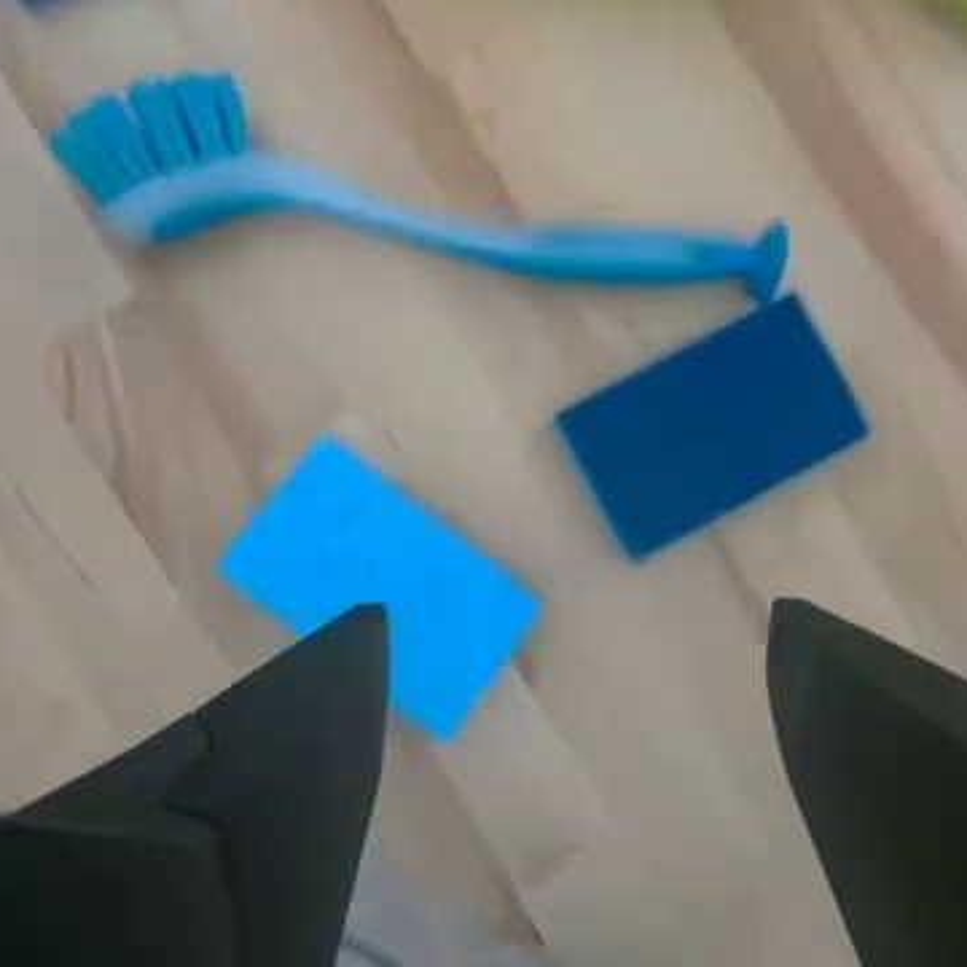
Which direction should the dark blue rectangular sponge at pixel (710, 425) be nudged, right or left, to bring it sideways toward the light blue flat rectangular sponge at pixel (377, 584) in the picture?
Left
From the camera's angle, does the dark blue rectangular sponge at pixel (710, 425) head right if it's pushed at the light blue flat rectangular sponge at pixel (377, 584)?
No
